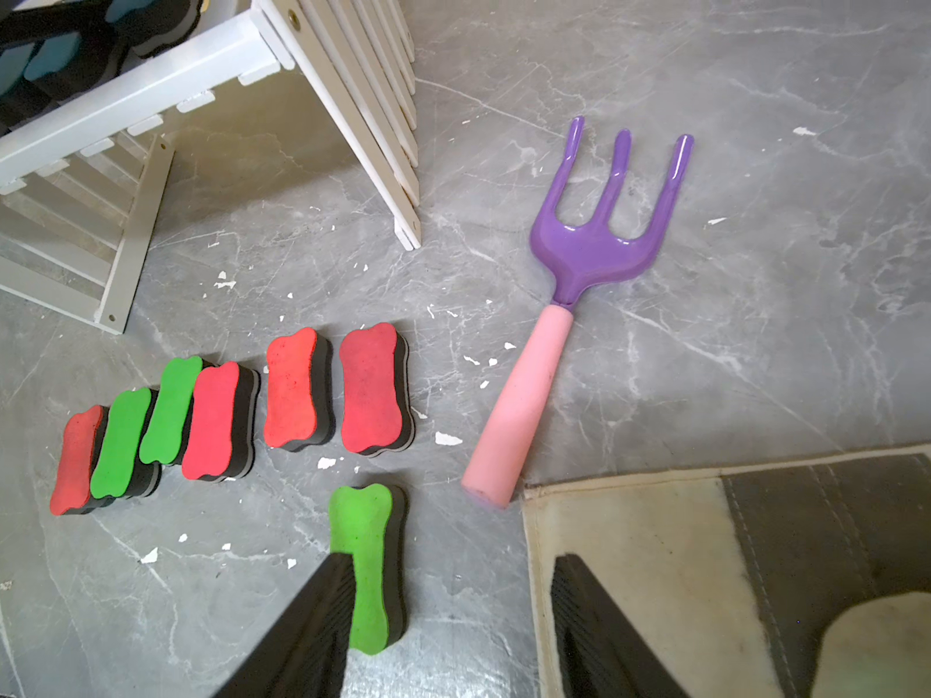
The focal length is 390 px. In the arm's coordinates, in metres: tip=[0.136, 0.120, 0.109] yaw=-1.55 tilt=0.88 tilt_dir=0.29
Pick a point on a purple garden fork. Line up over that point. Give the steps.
Purple garden fork: at (589, 241)
Going straight down, the gripper lands at: (515, 546)
Offset right in the picture ≈ 0.052 m
Offset up in the picture ≈ 0.151 m
Picture right, in the arm's axes = (cos(yaw), sin(yaw)) = (cos(-1.55), sin(-1.55)) = (0.021, -1.000)
Picture up, in the arm's axes = (-sin(yaw), cos(yaw)) = (1.000, 0.021)
Move = offset right × picture right + offset up × picture up = 0.052 × (0.021, -1.000) + 0.151 × (1.000, 0.021) = (0.152, -0.049) m
New position = tip + move = (0.136, 0.120) + (0.152, -0.049) = (0.288, 0.071) m
Length of the move = √(0.152² + (-0.049)²) = 0.160 m
Lined up before moving (within 0.02 m)? 0.160 ≥ 0.02, so no
